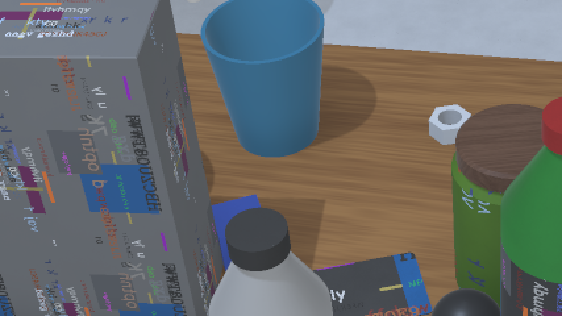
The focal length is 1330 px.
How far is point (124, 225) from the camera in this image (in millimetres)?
753

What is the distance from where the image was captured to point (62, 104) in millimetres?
699

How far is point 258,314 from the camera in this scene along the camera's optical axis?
635 mm

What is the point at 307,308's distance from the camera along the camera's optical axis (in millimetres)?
642

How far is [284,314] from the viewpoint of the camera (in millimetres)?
636

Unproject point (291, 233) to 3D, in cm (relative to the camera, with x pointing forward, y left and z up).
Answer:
(87.7, -0.7, -5.0)

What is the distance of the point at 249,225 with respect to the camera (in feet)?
2.067

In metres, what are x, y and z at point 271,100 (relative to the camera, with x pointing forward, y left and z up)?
(0.894, 0.006, 0.038)

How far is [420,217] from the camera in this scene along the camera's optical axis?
0.875 m

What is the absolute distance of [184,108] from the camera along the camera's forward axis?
761mm

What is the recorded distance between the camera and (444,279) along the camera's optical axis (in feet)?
2.726
